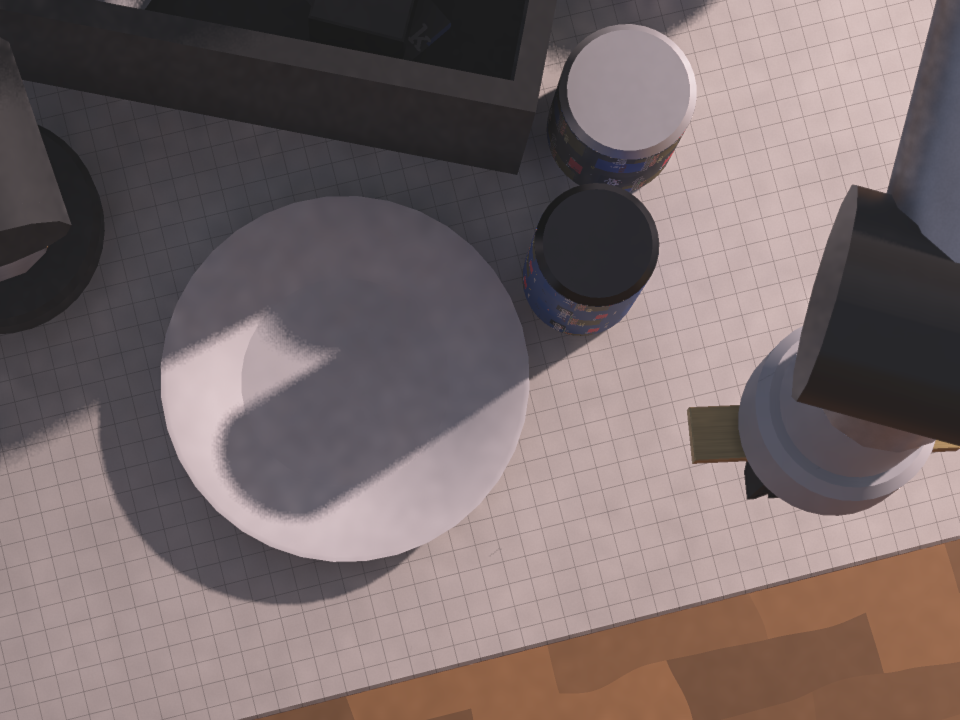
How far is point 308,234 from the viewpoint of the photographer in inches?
65.91

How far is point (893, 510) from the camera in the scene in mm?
1684

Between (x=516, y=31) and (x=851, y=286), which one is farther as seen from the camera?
(x=516, y=31)

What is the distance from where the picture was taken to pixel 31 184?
1.46 meters

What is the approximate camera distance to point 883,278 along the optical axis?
1032 mm

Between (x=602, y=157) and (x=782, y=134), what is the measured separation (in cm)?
15.3

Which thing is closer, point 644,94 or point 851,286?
point 851,286

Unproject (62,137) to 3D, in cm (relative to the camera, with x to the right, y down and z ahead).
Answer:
(-23.6, -12.6, 169.0)

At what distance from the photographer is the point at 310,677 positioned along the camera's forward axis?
165.8 centimetres

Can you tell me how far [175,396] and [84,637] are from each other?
0.468 ft

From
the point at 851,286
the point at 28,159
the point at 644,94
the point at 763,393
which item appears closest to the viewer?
the point at 851,286

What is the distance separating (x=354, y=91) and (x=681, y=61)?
0.18 meters

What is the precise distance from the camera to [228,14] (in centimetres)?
170.0

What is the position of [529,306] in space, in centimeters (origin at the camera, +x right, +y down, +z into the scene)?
(2.8, -3.0, 168.9)

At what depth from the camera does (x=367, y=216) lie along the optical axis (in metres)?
1.67

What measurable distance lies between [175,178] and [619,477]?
302 millimetres

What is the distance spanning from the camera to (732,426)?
1.22 metres

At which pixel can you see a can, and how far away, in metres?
(589, 258), 1.571 metres
